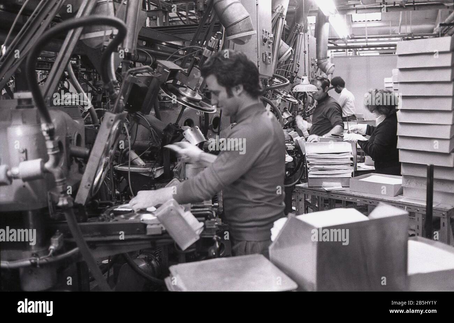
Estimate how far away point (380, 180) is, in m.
3.014
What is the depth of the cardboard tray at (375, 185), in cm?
286.7
